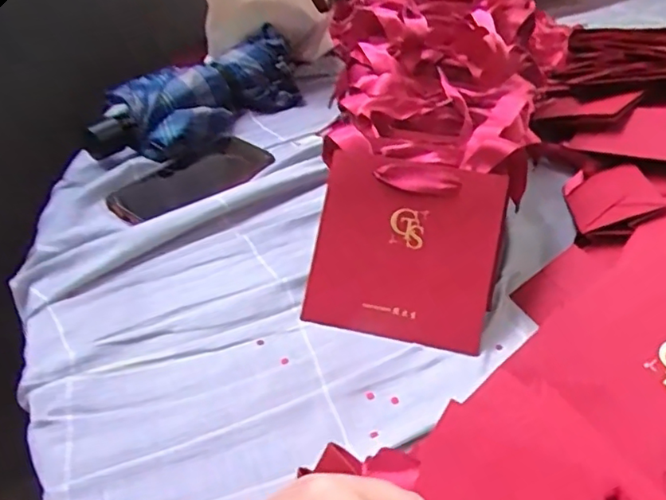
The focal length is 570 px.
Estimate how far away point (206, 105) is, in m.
0.621
